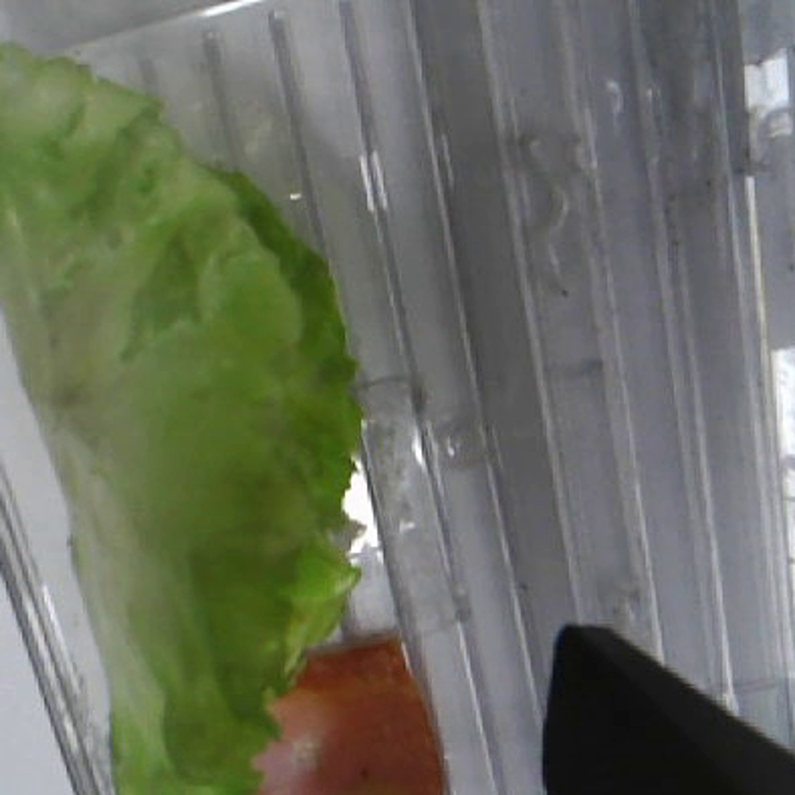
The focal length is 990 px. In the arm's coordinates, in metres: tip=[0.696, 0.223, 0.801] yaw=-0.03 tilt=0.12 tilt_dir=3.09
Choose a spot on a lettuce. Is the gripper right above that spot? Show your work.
Lettuce: pixel (174, 323)
Where the gripper would land: (254, 701)
Error right in the image ≈ -0.012 m
Error up in the image ≈ 0.043 m
Image right, in the arm's axes = (cos(yaw), sin(yaw)) = (cos(-0.03), sin(-0.03)) = (1.000, -0.030)
Image up, in the arm's axes = (-sin(yaw), cos(yaw)) = (0.030, 1.000)
Move = error right × image right + error up × image up = -0.012 × (1.000, -0.030) + 0.043 × (0.030, 1.000) = (-0.011, 0.043) m
Goal = tip + move = (0.696, 0.223) + (-0.011, 0.043) = (0.685, 0.266) m
Distance to move = √((-0.011)² + 0.043²) = 0.044 m
Lined up (within 0.02 m)? 0.044 ≥ 0.02, so no
